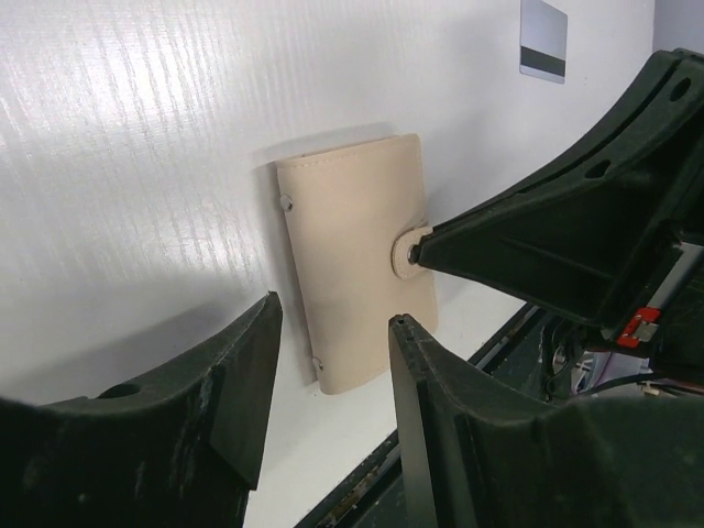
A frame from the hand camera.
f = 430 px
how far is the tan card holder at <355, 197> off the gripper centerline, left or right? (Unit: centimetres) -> Right 0.7 centimeters
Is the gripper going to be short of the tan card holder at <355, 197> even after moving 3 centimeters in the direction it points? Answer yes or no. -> Yes
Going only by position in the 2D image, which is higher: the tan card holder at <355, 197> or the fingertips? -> The tan card holder at <355, 197>
